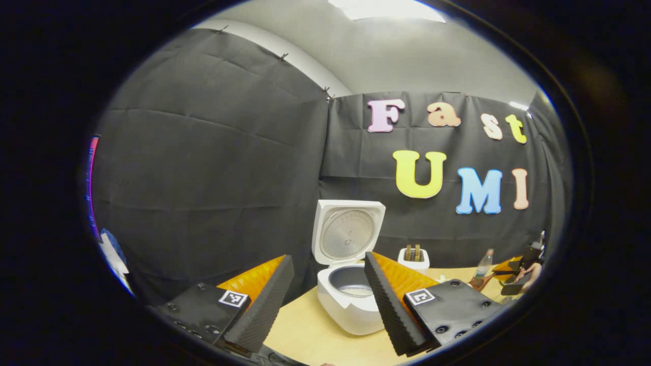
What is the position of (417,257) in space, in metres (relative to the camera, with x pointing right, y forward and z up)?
(0.352, 0.499, -0.318)

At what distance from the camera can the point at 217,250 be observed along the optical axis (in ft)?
1.894

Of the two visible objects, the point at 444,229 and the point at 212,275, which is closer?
the point at 212,275

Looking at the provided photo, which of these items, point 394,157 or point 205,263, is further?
point 394,157

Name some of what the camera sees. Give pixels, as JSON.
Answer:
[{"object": "rice cooker", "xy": [350, 300]}]

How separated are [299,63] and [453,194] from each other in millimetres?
2246

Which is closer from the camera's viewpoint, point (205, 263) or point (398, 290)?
point (398, 290)

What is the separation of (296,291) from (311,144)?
1.277 meters

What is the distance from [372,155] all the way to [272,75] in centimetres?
92.9

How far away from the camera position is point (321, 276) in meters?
0.466

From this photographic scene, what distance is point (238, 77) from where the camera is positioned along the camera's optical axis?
1.964 ft

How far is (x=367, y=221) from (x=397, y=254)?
1.898 feet

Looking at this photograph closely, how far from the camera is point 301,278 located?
1029 mm

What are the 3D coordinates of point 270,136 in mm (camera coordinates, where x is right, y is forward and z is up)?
(-322, 855, 320)

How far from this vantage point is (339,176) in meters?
1.142

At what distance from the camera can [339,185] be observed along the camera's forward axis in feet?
3.700

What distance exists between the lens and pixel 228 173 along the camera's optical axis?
2.154ft

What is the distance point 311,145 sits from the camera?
116.4 cm
